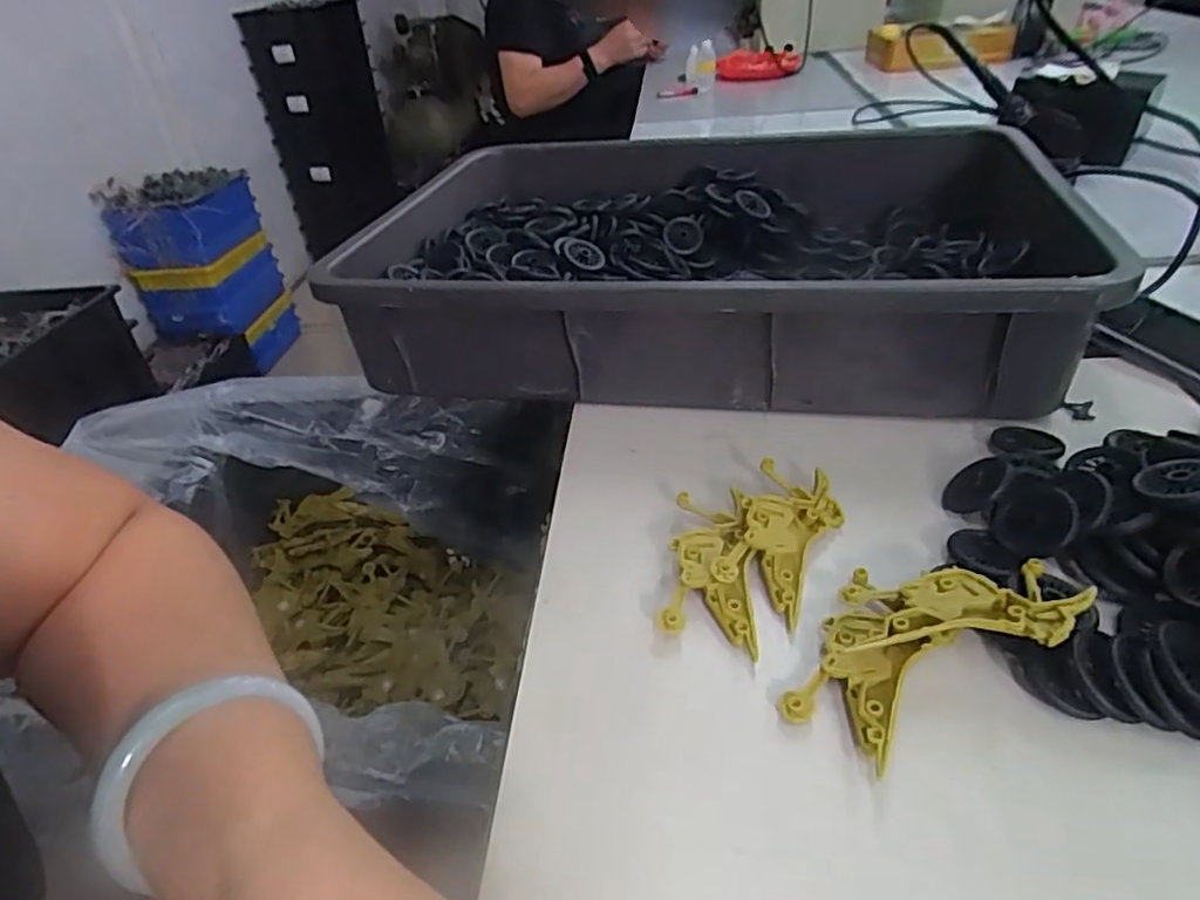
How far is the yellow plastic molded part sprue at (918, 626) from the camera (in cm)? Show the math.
Edge pixels: (862, 753), (1090, 587)
True size ≈ 12.0 cm
Apparent size = sqrt((1090 - 862)^2 + (753 - 587)^2) = 282 px
Focal length ≈ 720 px
Distance = focal length * true size / apparent size = 720 * 12.0 / 282 = 30.6 cm
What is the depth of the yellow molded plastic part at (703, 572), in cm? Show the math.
Edge pixels: (682, 492), (756, 661)
True size ≈ 9.5 cm
Apparent size = sqrt((756 - 682)^2 + (661 - 492)^2) = 184 px
Distance = focal length * true size / apparent size = 720 * 9.5 / 184 = 37.2 cm
